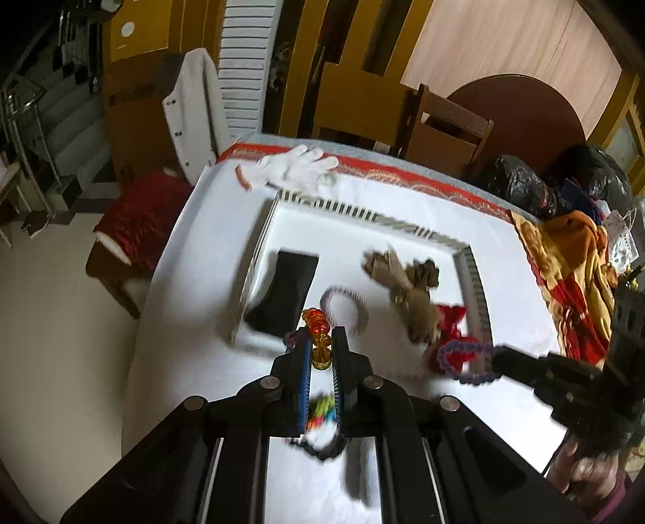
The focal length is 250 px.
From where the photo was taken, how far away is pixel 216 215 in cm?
33.5

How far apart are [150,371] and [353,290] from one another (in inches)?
10.44

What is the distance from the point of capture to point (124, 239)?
1.991 ft

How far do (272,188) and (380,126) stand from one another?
0.687m

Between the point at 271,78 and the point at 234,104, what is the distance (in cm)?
21.6

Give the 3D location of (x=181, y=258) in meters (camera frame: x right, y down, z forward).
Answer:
(-0.185, -0.016, 0.286)

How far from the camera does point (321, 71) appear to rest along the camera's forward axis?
73.6 centimetres

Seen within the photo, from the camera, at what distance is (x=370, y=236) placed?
14.67 inches

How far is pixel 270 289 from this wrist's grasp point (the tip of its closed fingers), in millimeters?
145

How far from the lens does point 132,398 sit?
183mm

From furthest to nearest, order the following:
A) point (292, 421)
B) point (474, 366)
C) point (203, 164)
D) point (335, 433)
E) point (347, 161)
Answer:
point (203, 164) → point (347, 161) → point (474, 366) → point (335, 433) → point (292, 421)

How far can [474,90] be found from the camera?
757 mm

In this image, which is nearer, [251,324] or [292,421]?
[292,421]

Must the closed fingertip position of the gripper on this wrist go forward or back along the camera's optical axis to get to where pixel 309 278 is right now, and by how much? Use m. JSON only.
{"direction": "forward", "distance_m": 0.151}

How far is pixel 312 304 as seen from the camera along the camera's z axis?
29.2cm

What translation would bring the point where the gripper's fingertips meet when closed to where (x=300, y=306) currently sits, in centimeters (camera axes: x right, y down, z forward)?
(-2.4, 0.3, 13.0)

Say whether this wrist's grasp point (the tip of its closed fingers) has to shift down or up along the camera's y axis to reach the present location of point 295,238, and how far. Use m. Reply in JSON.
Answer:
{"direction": "up", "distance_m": 0.080}

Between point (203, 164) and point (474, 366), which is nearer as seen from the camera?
point (474, 366)

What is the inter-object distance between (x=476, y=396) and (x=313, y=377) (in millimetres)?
236

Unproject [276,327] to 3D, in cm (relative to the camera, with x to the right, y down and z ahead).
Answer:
(-4.8, 5.7, 24.6)

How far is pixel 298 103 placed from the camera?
819mm

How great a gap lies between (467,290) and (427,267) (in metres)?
0.093

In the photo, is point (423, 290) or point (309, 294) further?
point (423, 290)

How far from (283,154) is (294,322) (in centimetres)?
33.7

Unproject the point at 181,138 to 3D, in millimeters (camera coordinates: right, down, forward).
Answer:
(-489, -457, 661)

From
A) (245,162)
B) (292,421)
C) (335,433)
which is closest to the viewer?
(292,421)

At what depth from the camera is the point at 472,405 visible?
0.853 ft
